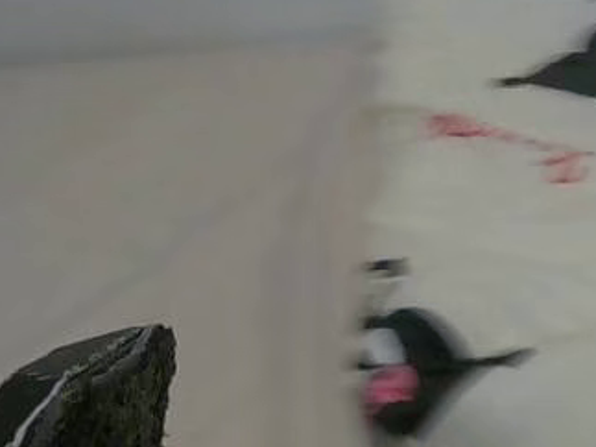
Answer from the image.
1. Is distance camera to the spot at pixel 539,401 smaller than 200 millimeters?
No
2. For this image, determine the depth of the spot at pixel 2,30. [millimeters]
968 millimeters
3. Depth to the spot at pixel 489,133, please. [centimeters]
61.2 centimeters
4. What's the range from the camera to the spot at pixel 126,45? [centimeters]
96.4 centimeters
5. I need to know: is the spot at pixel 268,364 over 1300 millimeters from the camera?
No
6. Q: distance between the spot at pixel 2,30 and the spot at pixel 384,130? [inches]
21.7 inches
